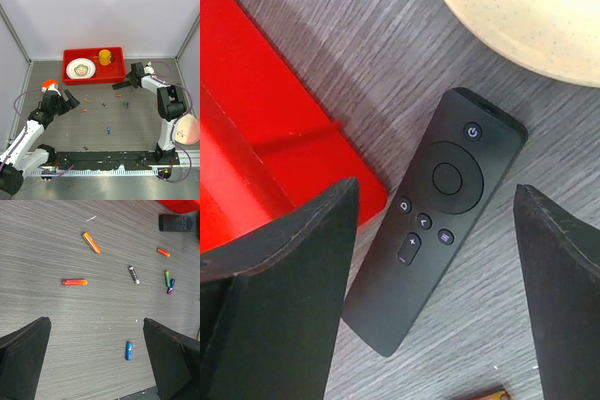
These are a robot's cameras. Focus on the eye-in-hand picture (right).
Prompt: Check whether the width of the remote control at (437, 218) is under 0.85 inches. (yes/no)
Response: no

Prompt: From the camera, how far is the red tray at (204, 67)? Answer in a sentence.
Response: It's 6.9 inches away.

Prompt: Estimate the true distance between the remote control at (437, 218) and the red tray at (204, 67). Tell me briefly.
Response: About 4.7 inches, straight-line.

Prompt: I'd like the distance from the camera to the remote control at (437, 218). Answer in a sentence.
Response: That's 7.3 inches.

